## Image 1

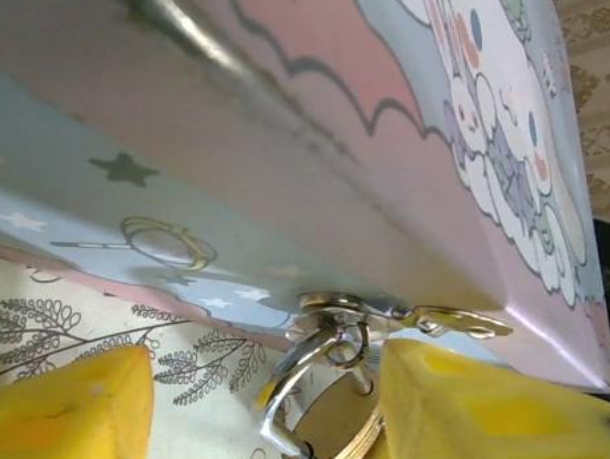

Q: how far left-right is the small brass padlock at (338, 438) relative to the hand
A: 2.0 centimetres to the right.
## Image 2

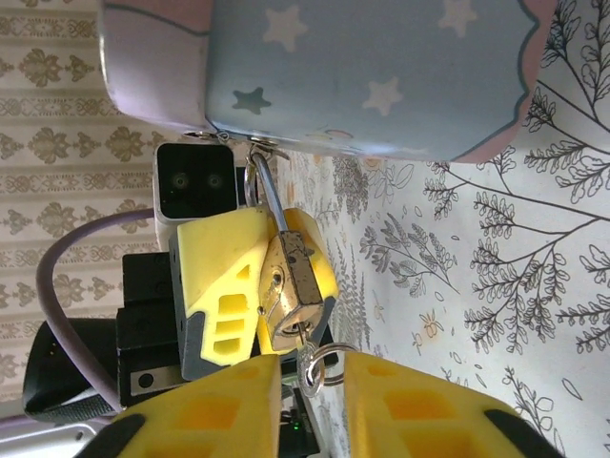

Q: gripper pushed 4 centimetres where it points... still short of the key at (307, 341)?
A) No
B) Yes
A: A
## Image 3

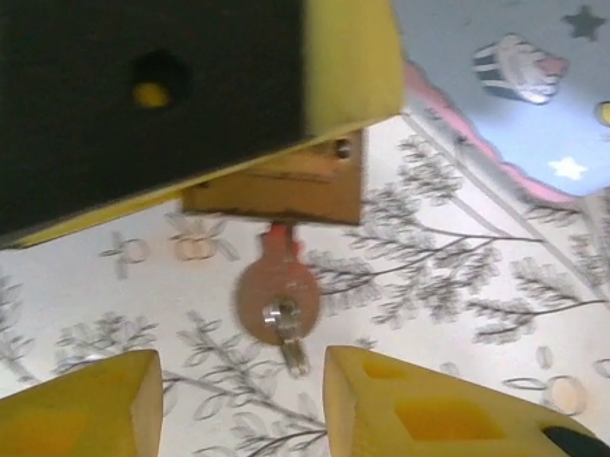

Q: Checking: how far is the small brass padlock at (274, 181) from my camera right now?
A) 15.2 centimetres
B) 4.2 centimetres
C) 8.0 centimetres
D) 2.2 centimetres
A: C
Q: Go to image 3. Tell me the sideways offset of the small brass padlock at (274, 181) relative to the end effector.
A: 0.4 centimetres to the right.
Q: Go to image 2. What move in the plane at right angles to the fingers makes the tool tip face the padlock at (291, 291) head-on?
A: 0.6 centimetres to the left, 1.2 centimetres up.
